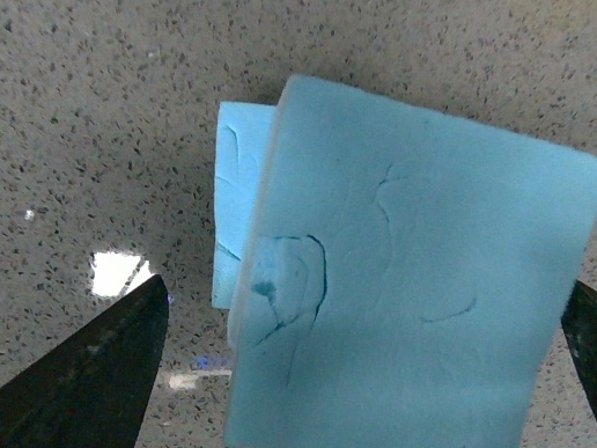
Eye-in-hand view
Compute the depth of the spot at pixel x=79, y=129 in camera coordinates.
The camera is 17.5 cm from the spot at pixel x=79, y=129.
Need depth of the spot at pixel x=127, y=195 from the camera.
About 18.0 cm.
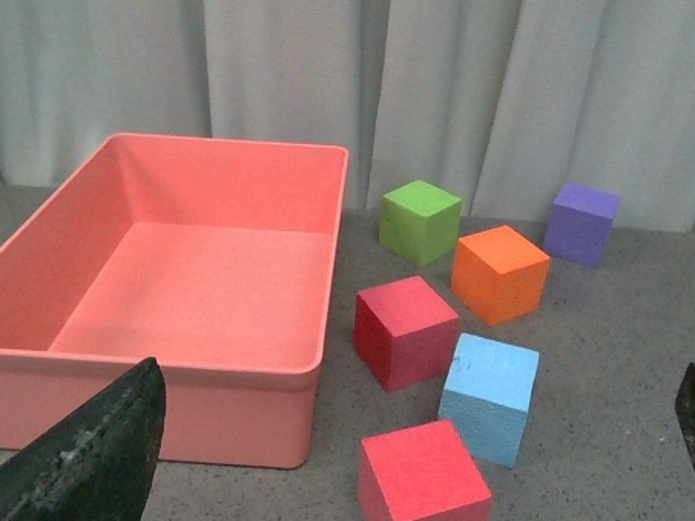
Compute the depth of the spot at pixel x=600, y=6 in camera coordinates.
The camera is 59.1 cm from the spot at pixel x=600, y=6.
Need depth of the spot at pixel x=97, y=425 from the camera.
About 8.0 cm.
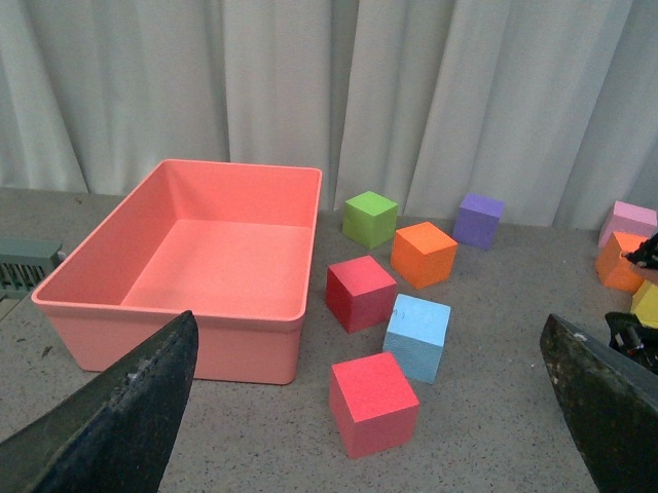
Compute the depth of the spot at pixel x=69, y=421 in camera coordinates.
The camera is 6.4 cm from the spot at pixel x=69, y=421.
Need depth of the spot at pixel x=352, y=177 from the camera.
About 69.4 cm.
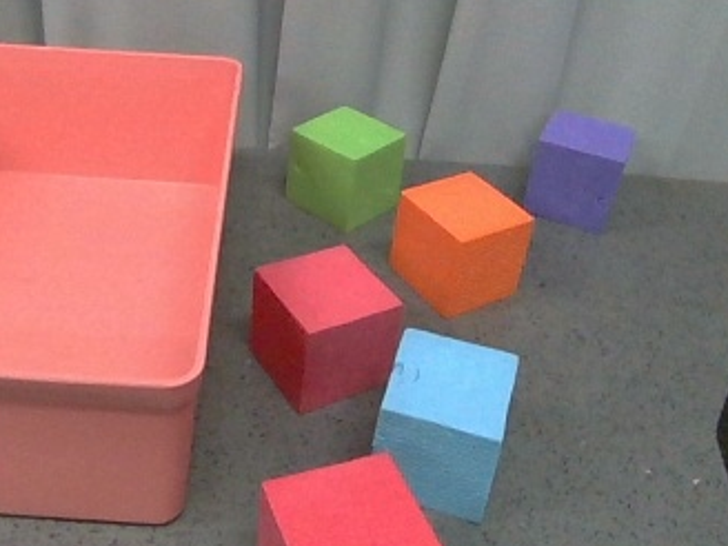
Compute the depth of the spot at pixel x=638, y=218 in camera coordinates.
The camera is 70.3 cm from the spot at pixel x=638, y=218.
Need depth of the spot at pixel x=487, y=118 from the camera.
About 71.3 cm.
